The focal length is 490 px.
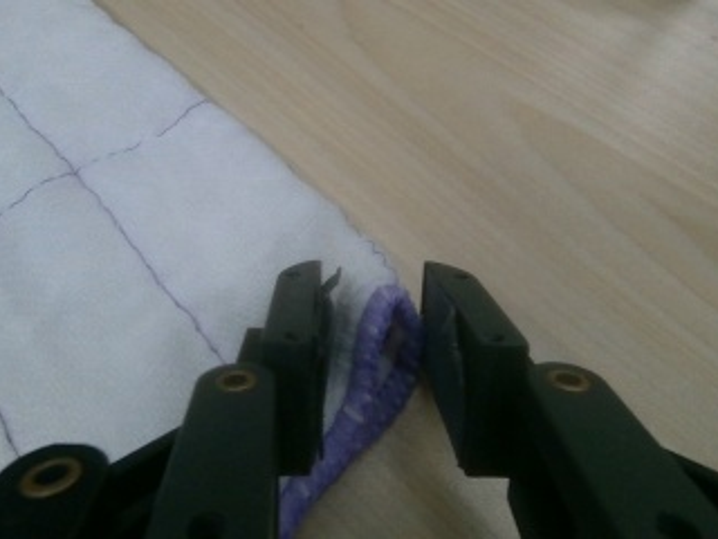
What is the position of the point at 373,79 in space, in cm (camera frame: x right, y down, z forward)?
(0.4, -5.8, 14.9)

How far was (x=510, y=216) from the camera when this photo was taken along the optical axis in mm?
130

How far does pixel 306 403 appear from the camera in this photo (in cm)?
7.2

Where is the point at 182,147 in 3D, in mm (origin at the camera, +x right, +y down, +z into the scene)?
(-50, -34, 134)

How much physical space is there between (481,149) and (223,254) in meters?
0.078

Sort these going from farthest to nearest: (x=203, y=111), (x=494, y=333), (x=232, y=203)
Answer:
(x=203, y=111), (x=232, y=203), (x=494, y=333)

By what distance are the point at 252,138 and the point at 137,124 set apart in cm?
3.5

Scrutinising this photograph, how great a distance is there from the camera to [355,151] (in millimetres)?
138

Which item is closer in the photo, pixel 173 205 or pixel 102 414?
pixel 102 414

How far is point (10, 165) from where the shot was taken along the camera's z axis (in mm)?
126

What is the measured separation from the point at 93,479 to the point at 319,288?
49 mm

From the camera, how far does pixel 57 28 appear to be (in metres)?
0.159

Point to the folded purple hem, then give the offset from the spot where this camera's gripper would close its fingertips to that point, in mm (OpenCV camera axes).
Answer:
(380,346), offset (3, 8, -21)

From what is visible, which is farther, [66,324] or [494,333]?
[66,324]

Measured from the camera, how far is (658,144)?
14.0cm

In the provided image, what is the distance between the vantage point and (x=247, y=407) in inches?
2.43

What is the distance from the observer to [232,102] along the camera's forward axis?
14.4cm

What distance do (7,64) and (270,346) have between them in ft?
0.508
